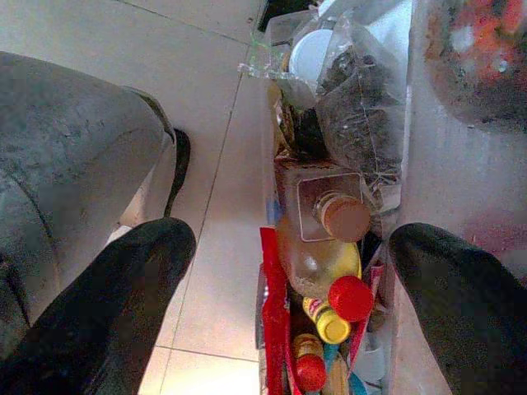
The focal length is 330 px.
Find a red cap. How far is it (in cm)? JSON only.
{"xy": [350, 298], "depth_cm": 26.0}
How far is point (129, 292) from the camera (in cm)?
6.4
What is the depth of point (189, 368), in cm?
67.9
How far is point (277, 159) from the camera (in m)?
0.382
